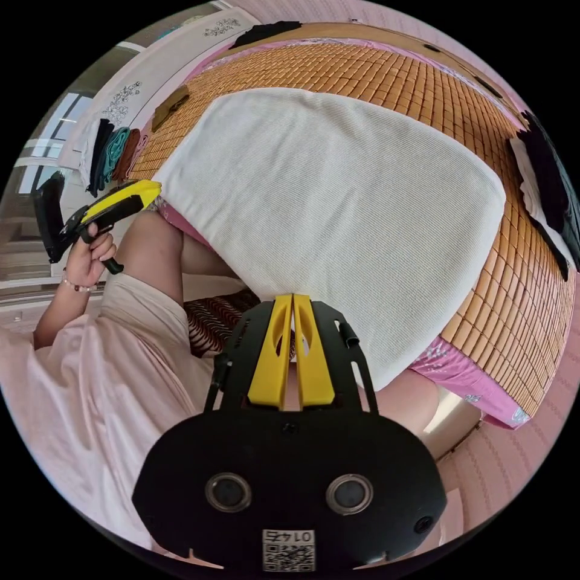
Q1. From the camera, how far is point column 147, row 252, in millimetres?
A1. Somewhere near 281 millimetres.

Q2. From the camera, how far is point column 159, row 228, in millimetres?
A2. Somewhere near 313 millimetres.

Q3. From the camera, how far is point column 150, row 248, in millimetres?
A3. Somewhere near 290 millimetres.

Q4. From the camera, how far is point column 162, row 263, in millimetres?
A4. Somewhere near 304 millimetres.

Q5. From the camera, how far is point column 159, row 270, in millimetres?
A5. Somewhere near 292 millimetres.

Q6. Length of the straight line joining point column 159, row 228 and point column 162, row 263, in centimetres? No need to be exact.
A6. They're about 9 centimetres apart.

